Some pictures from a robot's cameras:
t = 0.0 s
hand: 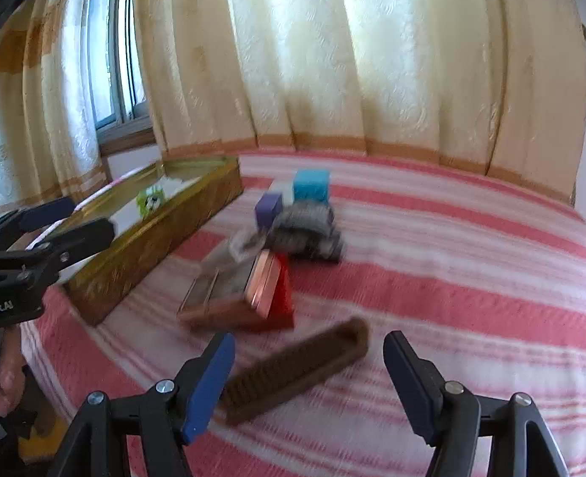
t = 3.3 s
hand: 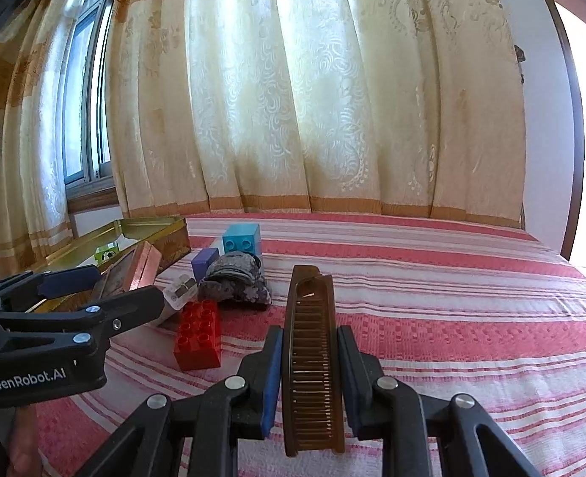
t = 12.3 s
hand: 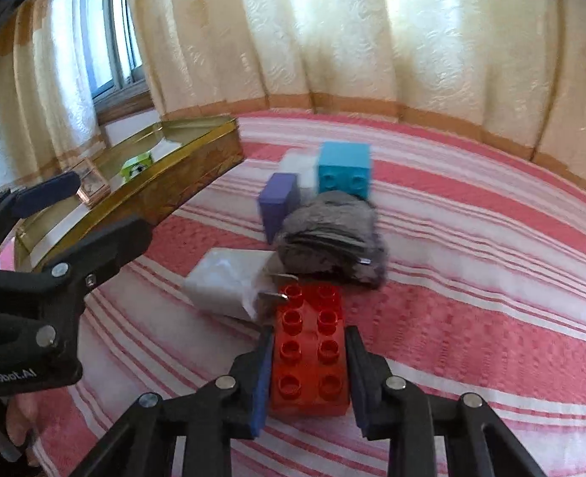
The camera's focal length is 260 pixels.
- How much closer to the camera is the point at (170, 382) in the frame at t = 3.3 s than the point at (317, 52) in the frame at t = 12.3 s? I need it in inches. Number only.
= 9.1
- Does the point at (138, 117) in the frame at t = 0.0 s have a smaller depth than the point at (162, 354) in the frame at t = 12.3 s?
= no
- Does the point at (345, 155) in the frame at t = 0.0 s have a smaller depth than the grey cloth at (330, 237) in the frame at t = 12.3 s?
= no
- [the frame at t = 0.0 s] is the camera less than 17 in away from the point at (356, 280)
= yes
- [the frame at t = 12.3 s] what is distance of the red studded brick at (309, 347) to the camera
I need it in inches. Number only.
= 3.9
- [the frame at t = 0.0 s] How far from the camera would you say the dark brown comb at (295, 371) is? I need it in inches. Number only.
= 5.1
